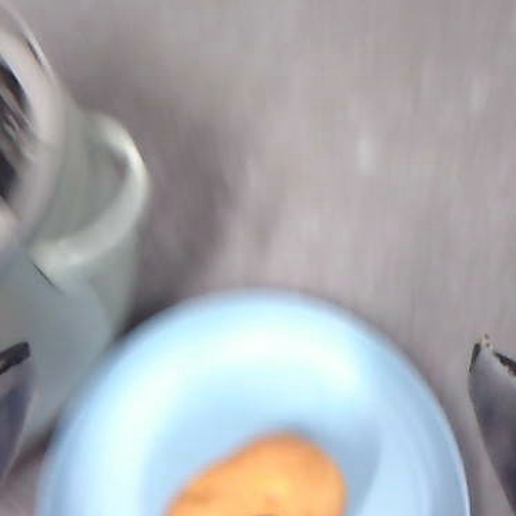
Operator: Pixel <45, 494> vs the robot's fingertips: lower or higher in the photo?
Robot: Lower.
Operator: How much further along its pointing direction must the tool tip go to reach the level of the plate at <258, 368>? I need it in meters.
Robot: 0.174m.
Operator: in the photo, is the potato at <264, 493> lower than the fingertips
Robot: Yes.
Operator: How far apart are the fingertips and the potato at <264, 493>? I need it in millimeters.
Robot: approx 144mm
